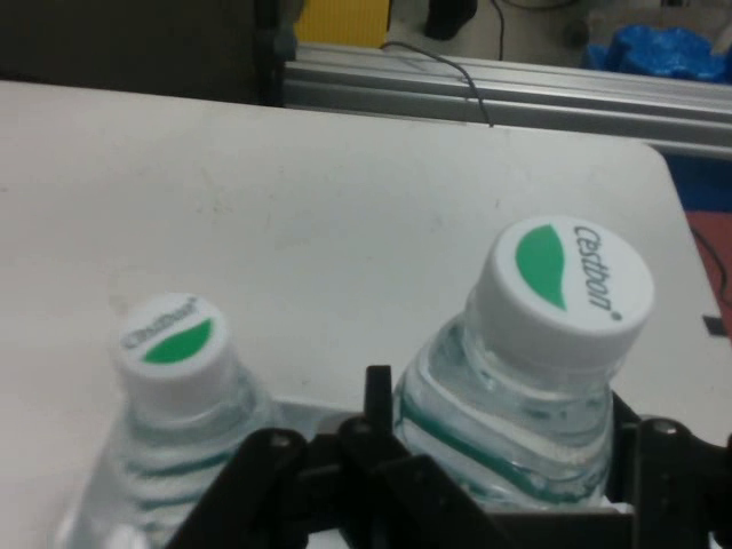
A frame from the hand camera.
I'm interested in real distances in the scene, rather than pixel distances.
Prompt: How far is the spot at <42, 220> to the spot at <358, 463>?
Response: 42.2 cm.

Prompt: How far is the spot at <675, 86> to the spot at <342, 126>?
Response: 44.7 cm.

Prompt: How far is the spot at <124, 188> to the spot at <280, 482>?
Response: 42.4 cm.

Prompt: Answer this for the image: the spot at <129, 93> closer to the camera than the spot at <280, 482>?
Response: No.

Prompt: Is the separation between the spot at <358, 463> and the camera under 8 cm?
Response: No.

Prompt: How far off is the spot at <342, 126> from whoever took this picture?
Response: 57.0 cm.

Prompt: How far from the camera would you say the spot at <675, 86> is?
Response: 79.8 cm.

